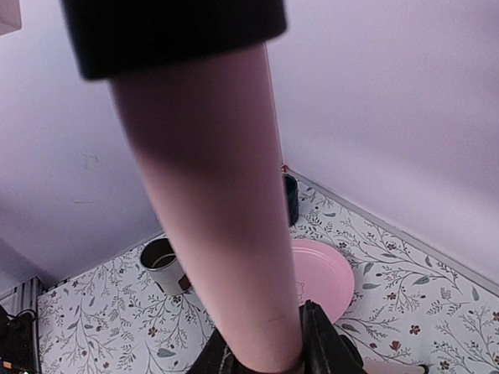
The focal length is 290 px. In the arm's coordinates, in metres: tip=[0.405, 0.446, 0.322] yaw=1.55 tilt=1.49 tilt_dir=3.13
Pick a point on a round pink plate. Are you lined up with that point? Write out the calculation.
Round pink plate: at (324, 277)
Where the gripper would land, going straight down: below the picture
Error right in the picture ≈ 0.047 m
Error up in the picture ≈ 0.247 m
Picture right, in the arm's axes = (cos(yaw), sin(yaw)) = (cos(1.55), sin(1.55)) = (0.021, 1.000)
Picture up, in the arm's axes = (-sin(yaw), cos(yaw)) = (-1.000, 0.021)
Move = error right × picture right + error up × picture up = 0.047 × (0.021, 1.000) + 0.247 × (-1.000, 0.021) = (-0.246, 0.052) m
New position = tip + move = (0.405, 0.446) + (-0.246, 0.052) = (0.159, 0.498) m
Distance to move = √((-0.246)² + 0.052²) = 0.251 m
Lined up (within 0.02 m)? 0.251 ≥ 0.02, so no
